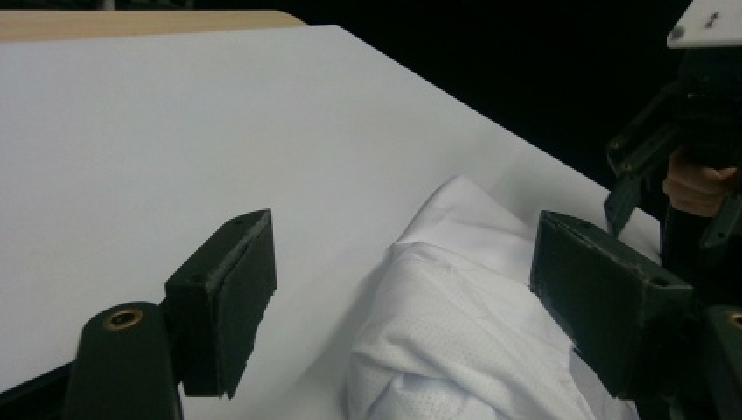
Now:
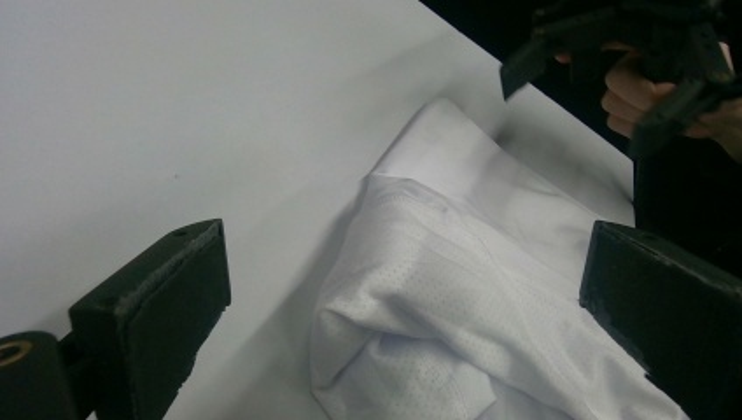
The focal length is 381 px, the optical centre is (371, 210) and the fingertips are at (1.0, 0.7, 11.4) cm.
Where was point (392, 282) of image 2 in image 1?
[404, 330]
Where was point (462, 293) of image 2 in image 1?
[462, 337]
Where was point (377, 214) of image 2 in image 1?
[395, 276]
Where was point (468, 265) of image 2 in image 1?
[469, 315]
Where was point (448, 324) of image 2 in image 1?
[454, 365]
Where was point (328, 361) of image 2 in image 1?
[360, 396]
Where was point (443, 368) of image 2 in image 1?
[454, 402]
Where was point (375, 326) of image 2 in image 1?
[394, 366]
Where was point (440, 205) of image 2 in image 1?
[444, 264]
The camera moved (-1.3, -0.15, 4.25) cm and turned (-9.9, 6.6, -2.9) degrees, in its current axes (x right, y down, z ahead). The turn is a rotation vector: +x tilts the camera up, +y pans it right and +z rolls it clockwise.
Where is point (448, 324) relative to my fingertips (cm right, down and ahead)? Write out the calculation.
In image 1: (454, 365)
Lens distortion: small
With the camera's turn undone = (454, 365) rotated by (9.9, -6.6, 2.9) degrees = (400, 293)
Shift in x = 400 − 448 = -48 px
Pixels from centre = 400 − 371 = 29 px
Depth = (focal length × move right − pixels from centre × move ahead) / shift = (381 × (-1.3) − 29 × 4.25) / (-48) = (-495.3 − 123.25) / (-48) = -618.55 / (-48) = 12.9 cm
Right of the camera = (x − centre x) × depth / focal length = (448 − 371) × 12.9 / 381 = 2.6 cm
Down from the camera = (y − centre y) × depth / focal length = (324 − 210) × 12.9 / 381 = 3.9 cm
From the fingertips = (right, down, depth) − fingertips = (2.6, 3.9, 12.9) − (1.0, 0.7, 11.4) = (1.6, 3.2, 1.5) cm
If I closed now, would that point be between the fingertips? no
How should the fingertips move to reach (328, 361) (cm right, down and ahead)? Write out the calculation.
In image 1: (360, 396)
Lens distortion: small
With the camera's turn undone = (360, 396) rotated by (9.9, -6.6, 2.9) degrees = (310, 320)
Shift in y = 320 − 361 = -41 px
Pixels from centre = 320 − 210 = 110 px
Depth = (focal length × move down − pixels from centre × move ahead) / shift = (381 × (-0.15) − 110 × 4.25) / (-41) = (-57.15 − 467.5) / (-41) = -524.65 / (-41) = 12.8 cm
Right of the camera = (x − centre x) × depth / focal length = (328 − 371) × 12.8 / 381 = -1.4 cm
Down from the camera = (y − centre y) × depth / focal length = (361 − 210) × 12.8 / 381 = 5.1 cm
From the fingertips = (right, down, depth) − fingertips = (-1.4, 5.1, 12.8) − (1.0, 0.7, 11.4) = (-2.4, 4.4, 1.4) cm
If I closed now, would that point be between the fingertips? no
